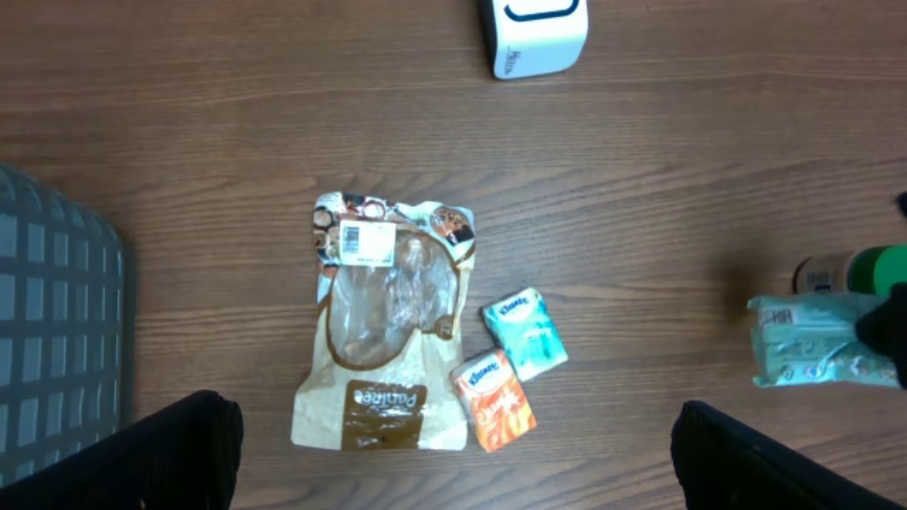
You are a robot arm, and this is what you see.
(1) How far laterally do the gripper fingers have to travel to be aligned with the grey basket at column 64, row 254?
[A] right: 10.5 inches [B] left: 10.5 inches
Solution: B
(2) How far laterally do the gripper fingers have to travel to be aligned with the teal tissue pack at column 517, row 319?
[A] left: 2.2 inches [B] right: 2.2 inches
Solution: B
(3) How far laterally do the gripper fingers have to travel to be aligned with the brown snack bag at column 376, row 397?
[A] right: 2.7 inches [B] left: 2.7 inches
Solution: B
(4) How far laterally do the gripper fingers have to travel to be aligned with the white barcode sticker at column 366, row 235?
[A] left: 3.1 inches [B] right: 3.1 inches
Solution: A
(5) How far does the teal tissue pack at column 517, row 319 lie from the point of view of this shot?
[A] 30.3 inches [B] 56.5 inches [C] 16.2 inches
Solution: C
(6) The brown snack bag at column 376, row 397 — how far ahead of the fingertips along the approach axis?
[A] 4.7 inches [B] 9.1 inches [C] 17.7 inches [D] 2.4 inches
Solution: B
